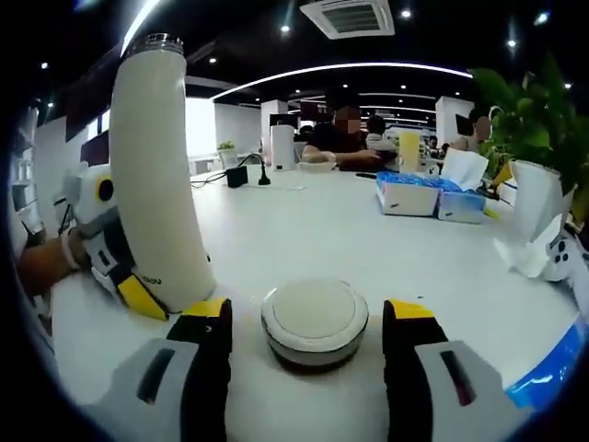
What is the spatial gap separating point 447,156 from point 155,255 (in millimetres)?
515

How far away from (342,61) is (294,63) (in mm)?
1095

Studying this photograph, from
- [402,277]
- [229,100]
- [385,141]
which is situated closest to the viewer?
[402,277]

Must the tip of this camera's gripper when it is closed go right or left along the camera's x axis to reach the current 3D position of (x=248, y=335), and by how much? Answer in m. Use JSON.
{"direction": "left", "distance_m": 0.049}

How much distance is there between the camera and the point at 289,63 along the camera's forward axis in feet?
11.323

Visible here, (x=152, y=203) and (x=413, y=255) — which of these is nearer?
(x=152, y=203)

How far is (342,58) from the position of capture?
3054mm

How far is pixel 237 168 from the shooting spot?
55.3cm

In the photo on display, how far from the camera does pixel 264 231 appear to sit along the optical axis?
0.269 metres

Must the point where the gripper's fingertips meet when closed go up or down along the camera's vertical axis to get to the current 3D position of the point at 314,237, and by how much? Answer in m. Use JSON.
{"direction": "up", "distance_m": 0.026}

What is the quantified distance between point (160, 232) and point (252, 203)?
0.295m

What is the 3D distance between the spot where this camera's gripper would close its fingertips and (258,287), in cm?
6.1

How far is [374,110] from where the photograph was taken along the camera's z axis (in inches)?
202.49

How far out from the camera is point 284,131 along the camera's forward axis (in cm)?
83.1

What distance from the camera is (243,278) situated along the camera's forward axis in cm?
16.8

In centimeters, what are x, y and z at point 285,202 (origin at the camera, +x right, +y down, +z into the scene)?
(-4.0, -2.5, 39.9)

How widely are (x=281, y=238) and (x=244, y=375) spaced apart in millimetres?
181

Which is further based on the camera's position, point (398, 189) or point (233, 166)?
point (233, 166)

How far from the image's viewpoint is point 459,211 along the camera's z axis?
0.260 metres

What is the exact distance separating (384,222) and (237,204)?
28.7cm

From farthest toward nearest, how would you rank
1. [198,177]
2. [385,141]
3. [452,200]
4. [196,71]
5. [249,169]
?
1. [196,71]
2. [385,141]
3. [249,169]
4. [198,177]
5. [452,200]

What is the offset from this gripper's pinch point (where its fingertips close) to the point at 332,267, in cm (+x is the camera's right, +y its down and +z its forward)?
(1.6, -0.3, 5.7)

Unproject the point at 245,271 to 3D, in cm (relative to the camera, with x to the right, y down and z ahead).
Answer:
(-5.9, 5.6, 18.0)

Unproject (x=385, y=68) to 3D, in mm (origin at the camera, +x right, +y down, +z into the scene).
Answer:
(1854, -3377, 3271)

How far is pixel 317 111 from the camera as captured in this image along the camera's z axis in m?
2.776

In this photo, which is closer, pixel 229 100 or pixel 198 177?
pixel 198 177

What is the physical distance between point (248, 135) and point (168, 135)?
260.01 inches
